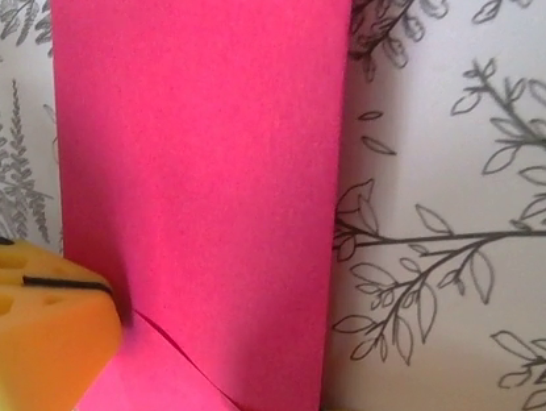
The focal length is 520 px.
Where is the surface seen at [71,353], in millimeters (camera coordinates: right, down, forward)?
(-46, 33, 111)

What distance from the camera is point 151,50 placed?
0.339ft

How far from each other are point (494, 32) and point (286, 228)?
0.041 m

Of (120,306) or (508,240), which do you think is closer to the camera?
(508,240)

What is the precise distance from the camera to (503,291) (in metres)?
0.069

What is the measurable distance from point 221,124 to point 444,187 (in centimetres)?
4.1

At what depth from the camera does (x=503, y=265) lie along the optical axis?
0.224 feet

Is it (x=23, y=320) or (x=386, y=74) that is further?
(x=23, y=320)

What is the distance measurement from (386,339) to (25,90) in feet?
0.404

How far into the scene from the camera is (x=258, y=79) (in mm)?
86

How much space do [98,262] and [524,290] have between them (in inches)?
4.05

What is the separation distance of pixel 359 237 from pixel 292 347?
0.024 meters

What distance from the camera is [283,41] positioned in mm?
81

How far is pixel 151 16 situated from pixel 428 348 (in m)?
0.079

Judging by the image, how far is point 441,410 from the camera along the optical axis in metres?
0.077

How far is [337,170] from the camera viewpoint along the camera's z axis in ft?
0.259

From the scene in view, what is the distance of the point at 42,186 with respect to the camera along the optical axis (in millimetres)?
150

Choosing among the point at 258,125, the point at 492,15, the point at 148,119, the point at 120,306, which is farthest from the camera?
the point at 120,306

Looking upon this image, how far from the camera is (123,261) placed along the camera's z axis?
12.5cm

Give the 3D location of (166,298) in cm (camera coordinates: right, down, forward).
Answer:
(-2.4, 2.1, 11.4)

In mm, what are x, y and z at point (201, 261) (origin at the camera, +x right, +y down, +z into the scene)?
(-14, 11, 103)

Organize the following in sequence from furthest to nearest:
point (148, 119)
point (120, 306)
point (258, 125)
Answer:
1. point (120, 306)
2. point (148, 119)
3. point (258, 125)
